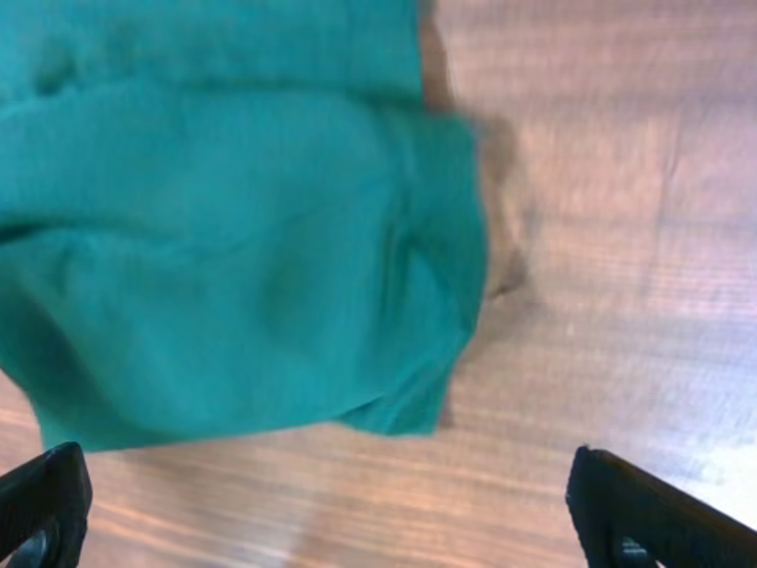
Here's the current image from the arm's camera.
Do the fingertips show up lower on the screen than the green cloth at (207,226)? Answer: Yes.
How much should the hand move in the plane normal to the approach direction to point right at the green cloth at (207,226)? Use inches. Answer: You'd move 3.6 in left and 1.5 in down.
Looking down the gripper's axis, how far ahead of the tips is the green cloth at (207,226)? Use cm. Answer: Approx. 25.6 cm.
